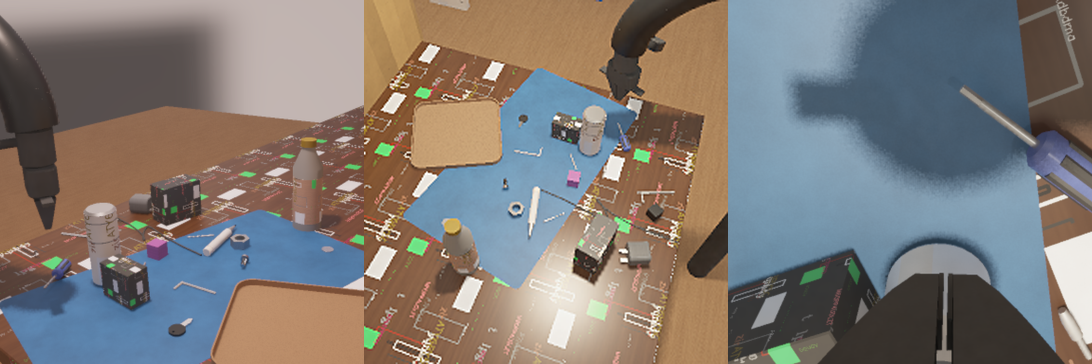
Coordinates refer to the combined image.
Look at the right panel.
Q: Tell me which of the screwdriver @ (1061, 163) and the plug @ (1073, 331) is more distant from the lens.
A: plug
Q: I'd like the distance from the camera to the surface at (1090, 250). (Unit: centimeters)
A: 25.8
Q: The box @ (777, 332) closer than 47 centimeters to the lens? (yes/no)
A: yes
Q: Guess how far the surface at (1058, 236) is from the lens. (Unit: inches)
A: 10.1
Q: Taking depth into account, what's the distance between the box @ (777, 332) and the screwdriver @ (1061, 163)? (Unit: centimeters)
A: 14.0
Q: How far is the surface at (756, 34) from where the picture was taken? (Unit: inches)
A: 8.8
